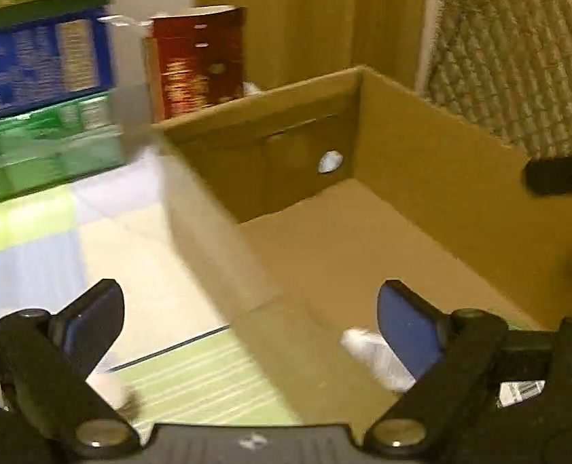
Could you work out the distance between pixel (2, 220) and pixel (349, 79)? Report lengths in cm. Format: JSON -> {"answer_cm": 36.8}
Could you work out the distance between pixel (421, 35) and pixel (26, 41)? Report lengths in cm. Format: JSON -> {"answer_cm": 77.4}
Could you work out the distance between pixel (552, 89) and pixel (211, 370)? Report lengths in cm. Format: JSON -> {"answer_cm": 64.7}
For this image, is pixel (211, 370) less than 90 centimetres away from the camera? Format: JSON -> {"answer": true}
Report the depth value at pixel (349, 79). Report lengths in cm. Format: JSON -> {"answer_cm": 44.3}
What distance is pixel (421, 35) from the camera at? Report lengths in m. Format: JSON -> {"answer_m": 0.937}
